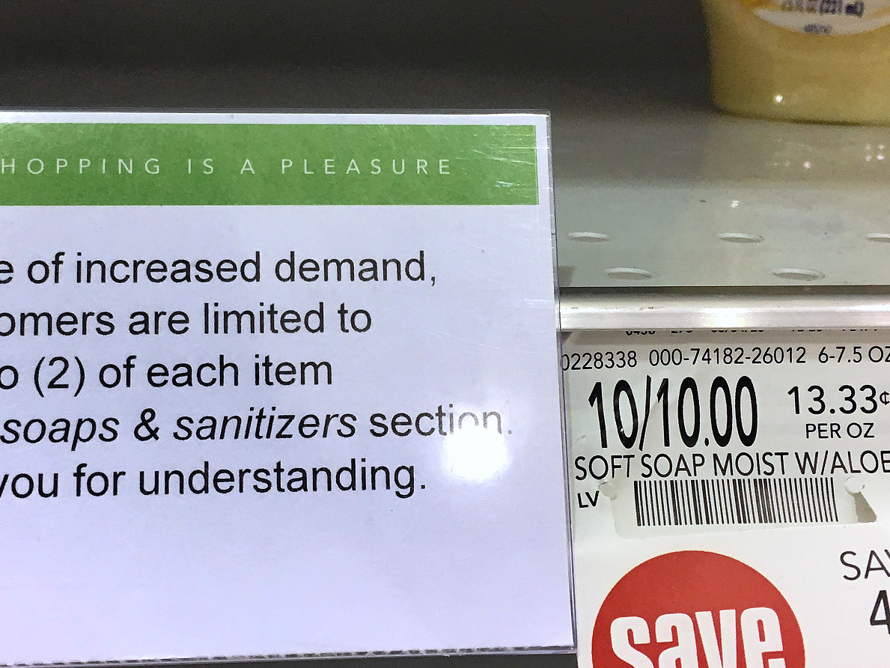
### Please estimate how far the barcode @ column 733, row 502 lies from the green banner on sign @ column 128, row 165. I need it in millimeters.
113 mm

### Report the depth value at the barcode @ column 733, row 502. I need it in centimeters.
21.3 cm

